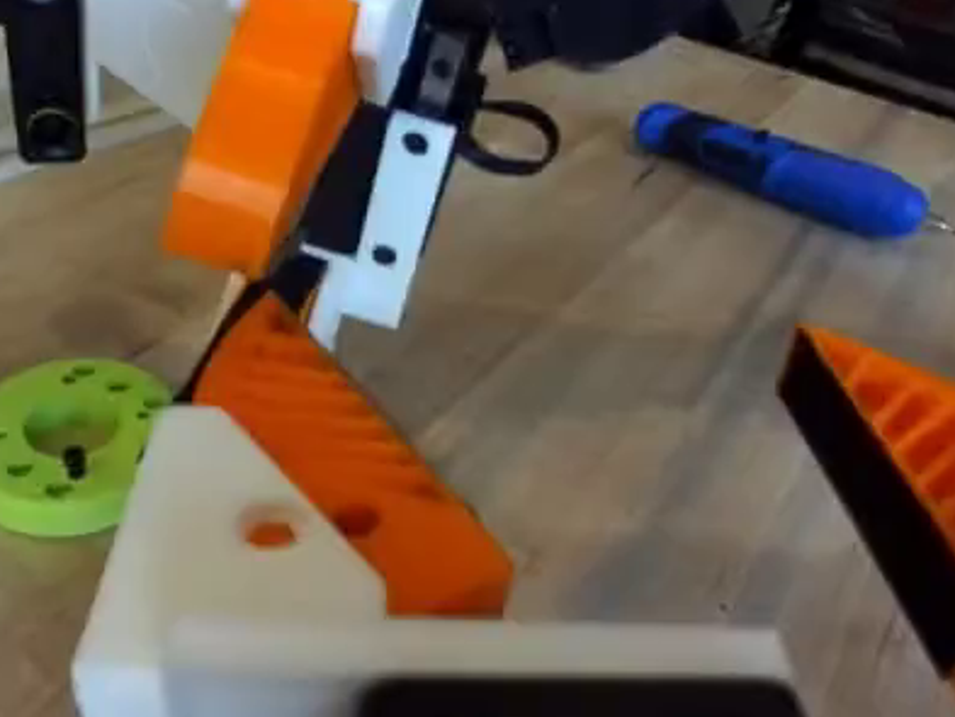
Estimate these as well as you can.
A gripper closing on the screwdriver at pixel 820,185 needs an opening of about 0.04 m.
The estimate for the length of the screwdriver at pixel 820,185 is 0.24 m.
Between the lime-green round disc at pixel 76,407 and the screwdriver at pixel 820,185, the object deeper in the scene is the screwdriver.
A string stretched from the screwdriver at pixel 820,185 to the lime-green round disc at pixel 76,407 would measure 0.51 m.
